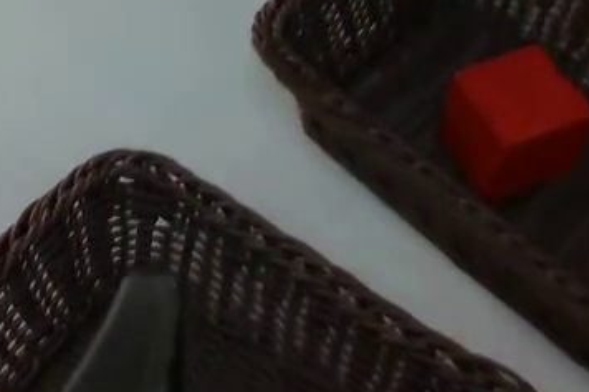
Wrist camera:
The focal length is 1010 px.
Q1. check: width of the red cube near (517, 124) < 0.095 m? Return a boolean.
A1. true

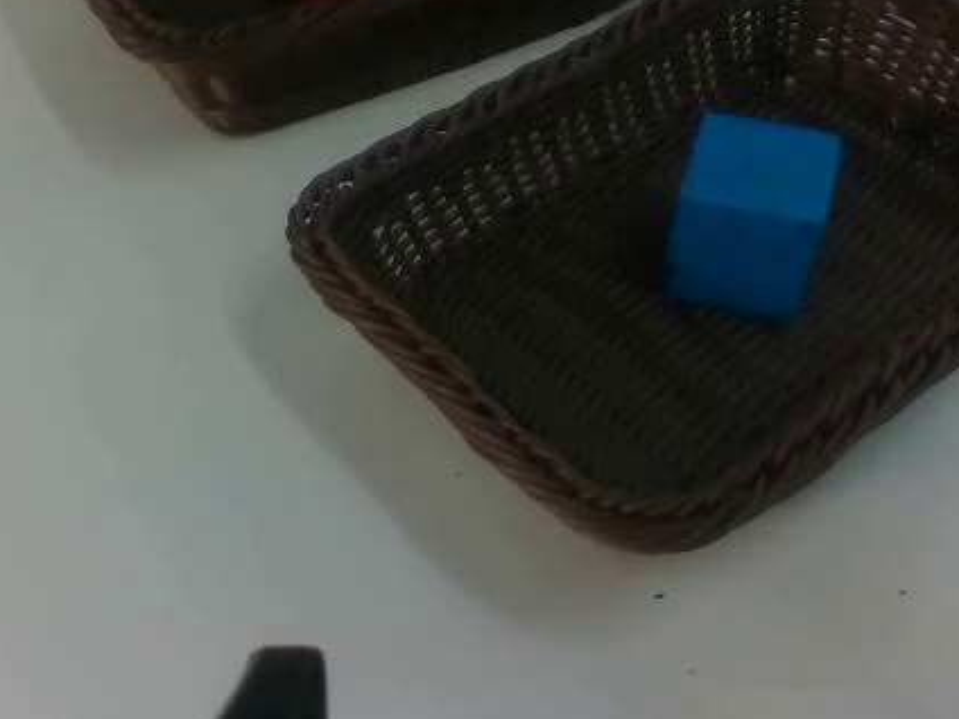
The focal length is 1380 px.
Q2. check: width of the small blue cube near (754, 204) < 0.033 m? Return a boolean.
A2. false

